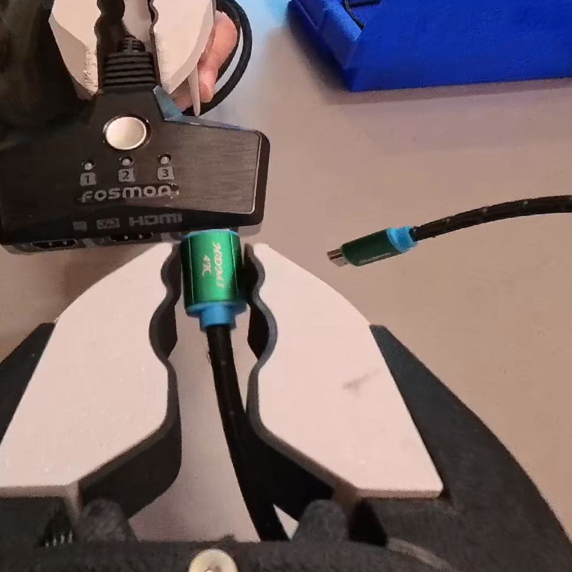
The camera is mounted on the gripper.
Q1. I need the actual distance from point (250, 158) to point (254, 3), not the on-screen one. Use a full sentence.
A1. Point (254, 3) lies at a distance from point (250, 158) of about 0.444 m.

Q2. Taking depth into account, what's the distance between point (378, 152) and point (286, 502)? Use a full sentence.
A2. distance from point (378, 152) to point (286, 502) is roughly 0.339 m

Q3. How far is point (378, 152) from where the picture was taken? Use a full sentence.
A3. Seen from the camera, point (378, 152) lies at a depth of 0.372 m.

